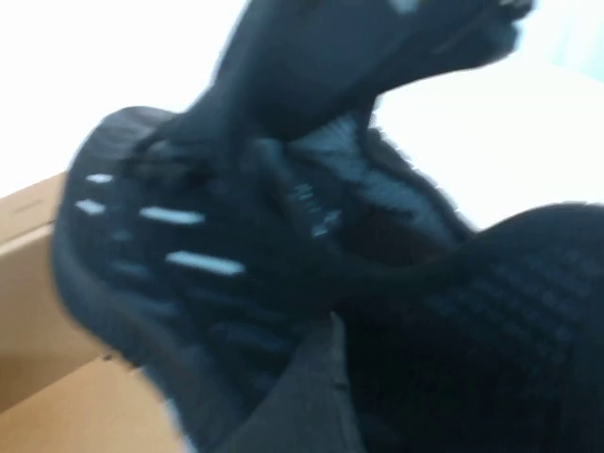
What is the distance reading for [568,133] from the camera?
65.0 cm

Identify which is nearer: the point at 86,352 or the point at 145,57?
the point at 86,352

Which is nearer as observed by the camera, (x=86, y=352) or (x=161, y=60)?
(x=86, y=352)

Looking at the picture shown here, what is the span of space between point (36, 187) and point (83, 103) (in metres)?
0.091

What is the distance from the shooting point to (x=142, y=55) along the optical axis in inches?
21.78

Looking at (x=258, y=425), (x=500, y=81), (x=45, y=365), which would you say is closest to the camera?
(x=258, y=425)

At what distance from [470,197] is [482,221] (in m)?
0.038

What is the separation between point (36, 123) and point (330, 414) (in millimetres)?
525

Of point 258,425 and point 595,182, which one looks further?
point 595,182

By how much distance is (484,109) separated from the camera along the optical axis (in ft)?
2.304

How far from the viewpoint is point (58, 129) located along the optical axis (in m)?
0.540

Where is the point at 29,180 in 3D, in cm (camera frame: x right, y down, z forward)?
(-25.5, -5.6, 54.8)

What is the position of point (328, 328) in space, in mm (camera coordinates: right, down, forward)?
(5, 16, 104)

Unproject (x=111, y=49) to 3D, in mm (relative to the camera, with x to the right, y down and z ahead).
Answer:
(-174, -176, 537)

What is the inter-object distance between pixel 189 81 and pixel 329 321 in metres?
0.532

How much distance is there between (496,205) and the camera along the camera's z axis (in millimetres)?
565

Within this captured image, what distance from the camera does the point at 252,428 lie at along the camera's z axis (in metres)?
0.074

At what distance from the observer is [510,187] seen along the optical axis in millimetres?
584

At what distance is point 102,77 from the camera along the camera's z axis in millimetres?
541

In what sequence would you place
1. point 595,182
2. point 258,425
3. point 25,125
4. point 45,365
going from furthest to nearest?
point 595,182 > point 25,125 > point 45,365 > point 258,425

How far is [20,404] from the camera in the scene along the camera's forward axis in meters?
0.420

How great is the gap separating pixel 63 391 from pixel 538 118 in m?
0.579

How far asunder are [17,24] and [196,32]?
16.4 cm
